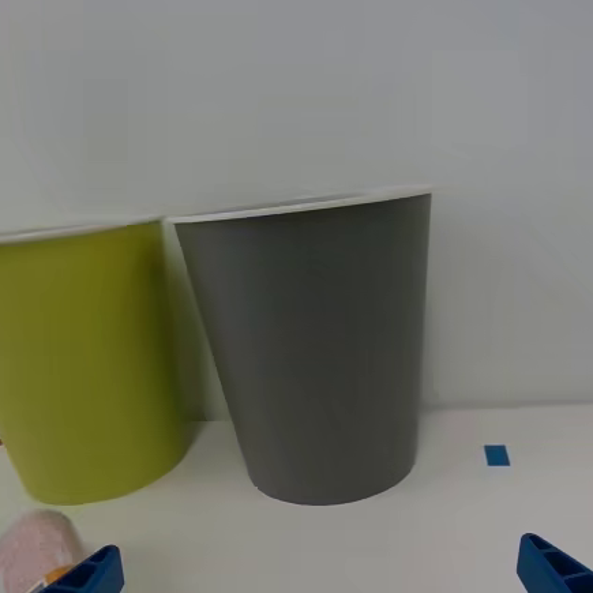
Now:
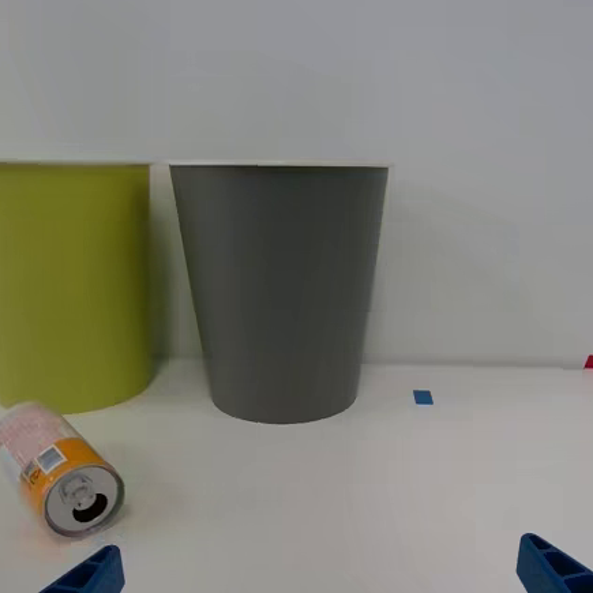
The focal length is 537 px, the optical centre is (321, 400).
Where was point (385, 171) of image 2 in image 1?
[427, 198]
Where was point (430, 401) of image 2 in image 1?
[505, 460]
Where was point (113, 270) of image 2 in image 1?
[126, 342]
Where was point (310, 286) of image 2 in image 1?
[345, 347]
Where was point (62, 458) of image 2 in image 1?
out of view
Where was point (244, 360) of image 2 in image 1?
[277, 436]
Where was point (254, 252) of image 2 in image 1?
[274, 315]
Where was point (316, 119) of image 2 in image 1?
[345, 142]
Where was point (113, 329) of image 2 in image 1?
[133, 406]
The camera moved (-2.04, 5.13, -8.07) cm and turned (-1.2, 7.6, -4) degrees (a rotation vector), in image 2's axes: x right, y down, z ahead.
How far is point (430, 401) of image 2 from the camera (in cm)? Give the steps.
Same point in image 1: (505, 460)
Lens distortion: small
Without the rotation = (505, 460) rotated by (1.2, -7.6, 4) degrees = (424, 457)
Shift in y = 457 − 401 = 56 px
Pixels from centre = 457 − 400 = 57 px
Depth = (focal length × move down − pixels from centre × move ahead) / shift = (537 × 5.13 − 57 × (-8.07)) / 56 = (2754.81 − (-459.99)) / 56 = 3214.8 / 56 = 57.4 cm
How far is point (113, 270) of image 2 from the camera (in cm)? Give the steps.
Same point in image 1: (126, 342)
Lens distortion: small
Without the rotation = (126, 342) rotated by (1.2, -7.6, 4) degrees = (45, 310)
Shift in x = 45 − 113 = -68 px
Pixels from centre = 45 − 321 = -276 px
Depth = (focal length × move right − pixels from centre × move ahead) / shift = (537 × (-2.04) − (-276) × (-8.07)) / (-68) = (-1095.48 − 2227.32) / (-68) = -3322.8 / (-68) = 48.9 cm
